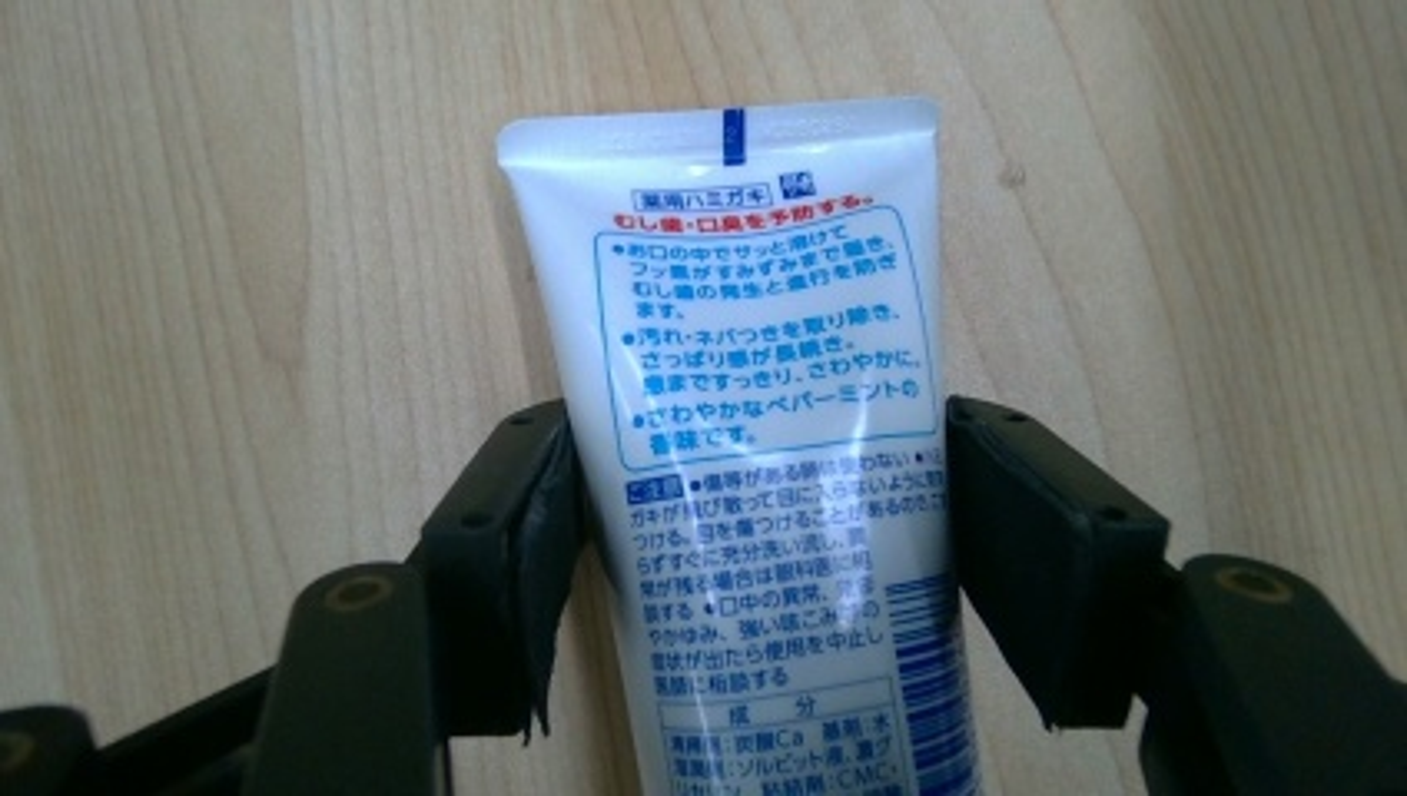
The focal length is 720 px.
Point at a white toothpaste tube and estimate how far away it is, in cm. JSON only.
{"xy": [731, 223], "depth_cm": 8.1}
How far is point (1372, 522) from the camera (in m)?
0.115
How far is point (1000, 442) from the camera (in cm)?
8.0
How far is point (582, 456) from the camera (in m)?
0.084
